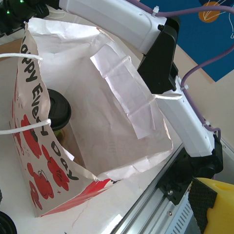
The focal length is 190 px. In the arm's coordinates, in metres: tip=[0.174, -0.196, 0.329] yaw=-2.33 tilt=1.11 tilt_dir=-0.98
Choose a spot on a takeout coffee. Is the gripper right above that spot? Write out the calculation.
Takeout coffee: pixel (58, 110)
Going straight down, the gripper lands at: (21, 233)
Error right in the picture ≈ 0.015 m
Error up in the picture ≈ 0.178 m
Picture right, in the arm's axes = (cos(yaw), sin(yaw)) = (cos(-2.33), sin(-2.33)) = (-0.688, -0.725)
Picture up, in the arm's axes = (-sin(yaw), cos(yaw)) = (0.725, -0.688)
Move = error right × picture right + error up × picture up = 0.015 × (-0.688, -0.725) + 0.178 × (0.725, -0.688) = (0.119, -0.133) m
Goal = tip + move = (0.174, -0.196) + (0.119, -0.133) = (0.293, -0.329) m
Distance to move = √(0.119² + (-0.133)²) = 0.178 m
Lined up (within 0.02 m)? 0.178 ≥ 0.02, so no
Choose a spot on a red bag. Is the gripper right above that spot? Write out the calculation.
Red bag: pixel (39, 165)
Going straight down, the gripper lands at: (21, 233)
Error right in the picture ≈ -0.007 m, after correcting for the viewing angle (in raw pixels, the point is right of the landing spot)
Error up in the picture ≈ 0.067 m
Picture right, in the arm's axes = (cos(yaw), sin(yaw)) = (cos(-2.33), sin(-2.33)) = (-0.688, -0.725)
Picture up, in the arm's axes = (-sin(yaw), cos(yaw)) = (0.725, -0.688)
Move = error right × picture right + error up × picture up = -0.007 × (-0.688, -0.725) + 0.067 × (0.725, -0.688) = (0.053, -0.041) m
Goal = tip + move = (0.174, -0.196) + (0.053, -0.041) = (0.227, -0.237) m
Distance to move = √(0.053² + (-0.041)²) = 0.067 m
Lined up (within 0.02 m)? 0.067 ≥ 0.02, so no
